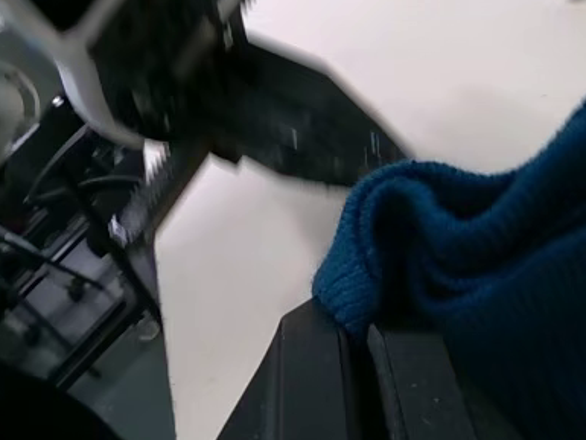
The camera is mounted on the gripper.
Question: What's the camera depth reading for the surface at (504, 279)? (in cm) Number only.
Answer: 8.0

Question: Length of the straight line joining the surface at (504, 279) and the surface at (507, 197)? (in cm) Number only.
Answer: 1.1

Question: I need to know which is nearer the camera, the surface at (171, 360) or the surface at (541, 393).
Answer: surface at (541, 393)

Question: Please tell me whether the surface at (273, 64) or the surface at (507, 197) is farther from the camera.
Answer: surface at (273, 64)

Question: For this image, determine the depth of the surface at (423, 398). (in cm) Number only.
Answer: 6.5

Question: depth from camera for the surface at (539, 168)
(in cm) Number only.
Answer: 8.1

